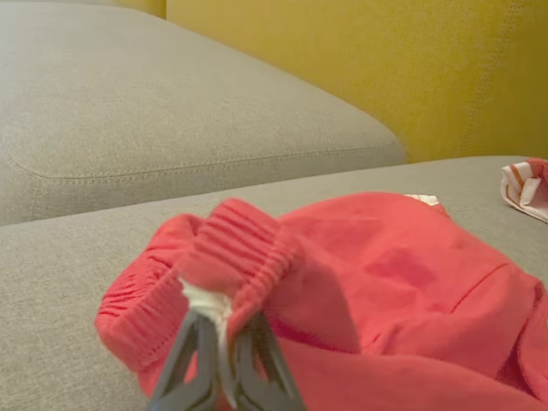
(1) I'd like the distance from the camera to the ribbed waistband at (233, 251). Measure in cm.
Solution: 9.8
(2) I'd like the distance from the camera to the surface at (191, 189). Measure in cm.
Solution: 53.7
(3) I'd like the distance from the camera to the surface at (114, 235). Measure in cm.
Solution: 30.7
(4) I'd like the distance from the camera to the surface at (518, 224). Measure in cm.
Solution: 39.7
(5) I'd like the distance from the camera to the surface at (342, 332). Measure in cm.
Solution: 11.3
